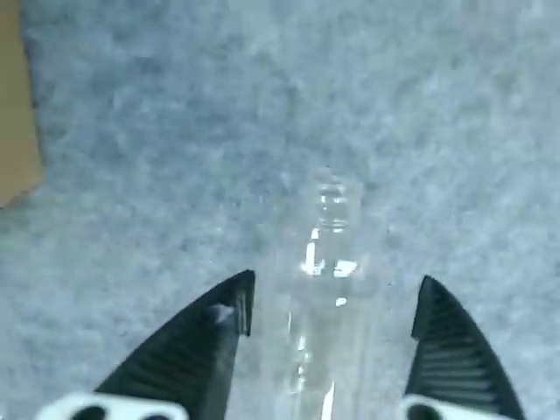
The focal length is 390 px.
**Question:** The spot at pixel [178, 241] or the cardboard box near [13, 115], farther from camera?
Options: the cardboard box near [13, 115] | the spot at pixel [178, 241]
**Answer:** the spot at pixel [178, 241]

**Question:** The spot at pixel [264, 300] or the grey carpet near [176, 105], farther from camera?
Options: the grey carpet near [176, 105] | the spot at pixel [264, 300]
**Answer:** the spot at pixel [264, 300]

**Question:** How far does the spot at pixel [482, 249] lie from the point of view of this shot?
Options: 15 cm | 33 cm
**Answer:** 15 cm

**Question:** Depth reading at the spot at pixel [123, 198]?
Options: 15 cm | 8 cm | 4 cm
**Answer:** 15 cm

